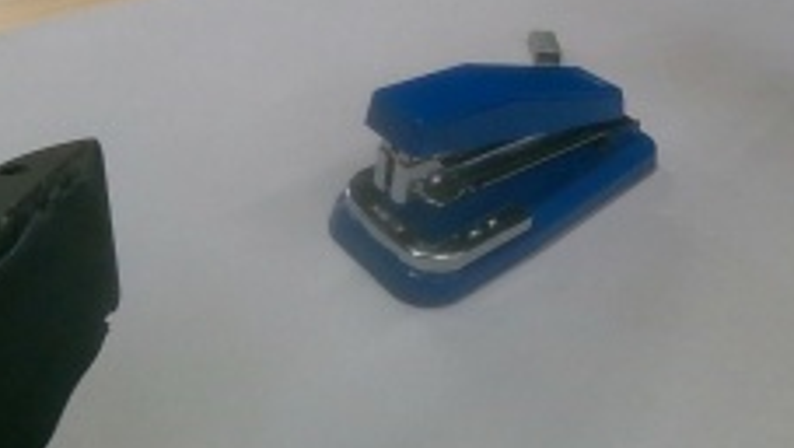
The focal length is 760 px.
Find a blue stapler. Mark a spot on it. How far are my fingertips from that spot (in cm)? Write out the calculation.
Where the fingertips would meet: pixel (453, 169), depth ≈ 11.4 cm
Blue stapler: pixel (515, 145), depth ≈ 26.8 cm
Forward = object depth − fingertip depth = 26.8 − 11.4 = 15.4 cm
Right of the fingertips ≈ 3.5 cm
Down from the fingertips ≈ 0.2 cm
Distance = √(forward² + right² + down²) = √(15.4² + 3.5² + 0.2²) = 15.8 cm
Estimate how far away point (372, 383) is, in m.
0.21
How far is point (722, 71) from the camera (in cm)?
38.7
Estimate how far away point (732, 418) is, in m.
0.21
